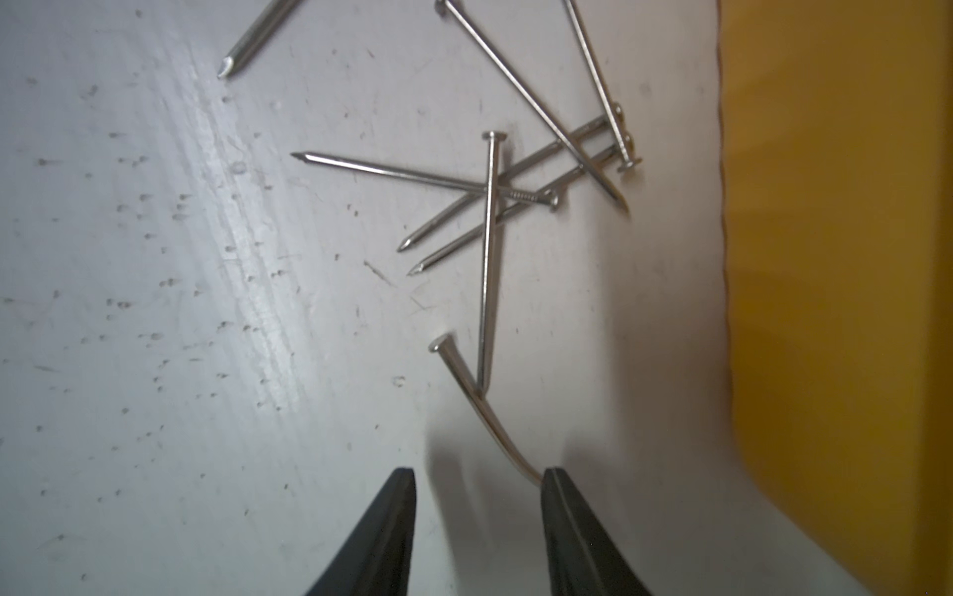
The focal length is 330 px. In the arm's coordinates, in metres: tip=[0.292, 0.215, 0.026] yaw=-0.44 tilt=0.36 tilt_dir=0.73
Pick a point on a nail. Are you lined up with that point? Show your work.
Nail: at (534, 100)
Where the gripper would land: (473, 454)
Offset right in the image ≈ 0.016 m
Offset up in the image ≈ 0.100 m
Image right, in the arm's axes = (cos(yaw), sin(yaw)) = (cos(-0.44), sin(-0.44)) = (0.905, -0.426)
Image up, in the arm's axes = (-sin(yaw), cos(yaw)) = (0.426, 0.905)
Move = offset right × image right + offset up × image up = 0.016 × (0.905, -0.426) + 0.100 × (0.426, 0.905) = (0.057, 0.084) m
Goal = tip + move = (0.292, 0.215) + (0.057, 0.084) = (0.349, 0.299) m
Distance to move = √(0.057² + 0.084²) = 0.102 m
Lined up (within 0.02 m)? 0.102 ≥ 0.02, so no
